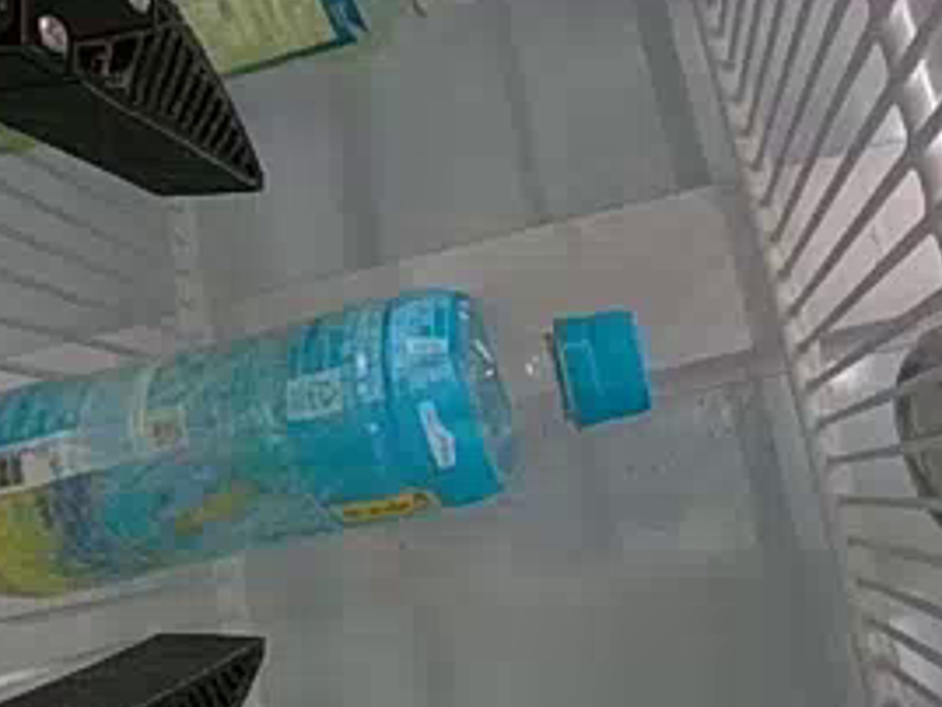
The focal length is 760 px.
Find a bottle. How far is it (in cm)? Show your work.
Pixel: (327, 425)
Endpoints: (261, 337), (304, 535)
Size in pixels = sqrt((304 - 261)^2 + (535 - 337)^2) = 203 px
Real size: about 5.6 cm
Depth = focal length * real size / size in pixels = 760 * 5.6 / 203 = 21.0 cm
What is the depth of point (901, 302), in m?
0.34
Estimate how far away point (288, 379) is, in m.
0.20
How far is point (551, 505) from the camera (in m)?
0.38
